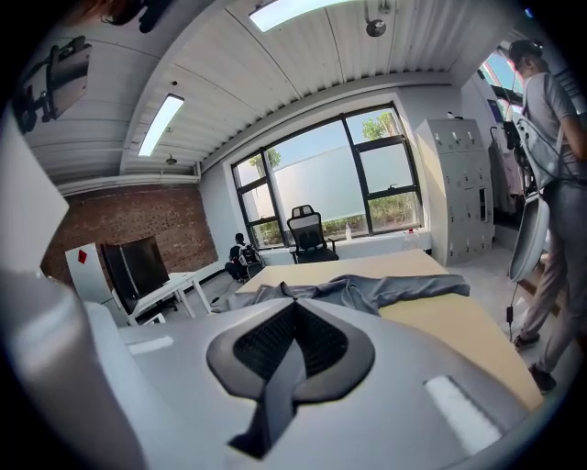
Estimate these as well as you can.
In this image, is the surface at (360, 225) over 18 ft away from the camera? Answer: no
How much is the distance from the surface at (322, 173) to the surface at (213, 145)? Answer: 7.6 ft
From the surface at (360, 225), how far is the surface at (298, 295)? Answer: 6.9 ft
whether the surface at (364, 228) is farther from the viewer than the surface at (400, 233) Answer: yes
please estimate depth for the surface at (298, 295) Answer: 1.8 ft
